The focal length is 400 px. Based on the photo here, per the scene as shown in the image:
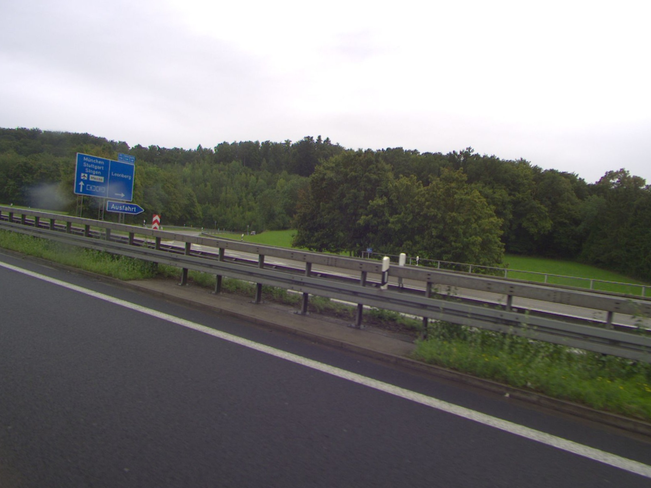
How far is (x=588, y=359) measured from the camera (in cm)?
522

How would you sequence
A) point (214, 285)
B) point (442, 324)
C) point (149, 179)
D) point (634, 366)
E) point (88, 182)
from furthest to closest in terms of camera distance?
point (149, 179) → point (88, 182) → point (214, 285) → point (442, 324) → point (634, 366)

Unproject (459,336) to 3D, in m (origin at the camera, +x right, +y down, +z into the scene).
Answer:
(2.12, 1.40, 6.19)

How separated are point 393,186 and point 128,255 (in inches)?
987

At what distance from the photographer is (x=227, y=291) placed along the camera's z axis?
10.2 metres

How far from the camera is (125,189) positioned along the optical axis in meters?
47.4

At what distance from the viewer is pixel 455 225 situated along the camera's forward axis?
26.9m

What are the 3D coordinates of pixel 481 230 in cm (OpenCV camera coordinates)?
(1045, -87, 2621)

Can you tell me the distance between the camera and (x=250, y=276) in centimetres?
877

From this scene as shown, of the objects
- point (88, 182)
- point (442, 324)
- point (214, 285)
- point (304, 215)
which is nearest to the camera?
point (442, 324)

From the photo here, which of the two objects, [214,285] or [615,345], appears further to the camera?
[214,285]

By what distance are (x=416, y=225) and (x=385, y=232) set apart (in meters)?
2.68

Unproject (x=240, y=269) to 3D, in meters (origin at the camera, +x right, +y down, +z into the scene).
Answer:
(-1.85, 0.55, 8.95)

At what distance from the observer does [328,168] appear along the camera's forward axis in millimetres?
34411

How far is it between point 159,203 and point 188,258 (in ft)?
255

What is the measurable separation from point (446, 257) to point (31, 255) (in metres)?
22.0

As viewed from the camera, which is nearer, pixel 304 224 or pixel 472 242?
pixel 472 242

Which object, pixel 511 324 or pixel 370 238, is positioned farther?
pixel 370 238

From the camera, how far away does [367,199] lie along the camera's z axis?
34.5 m

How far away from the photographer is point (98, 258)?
40.7ft

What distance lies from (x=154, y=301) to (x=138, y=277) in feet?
7.92

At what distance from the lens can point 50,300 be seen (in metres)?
7.42

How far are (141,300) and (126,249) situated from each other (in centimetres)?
376
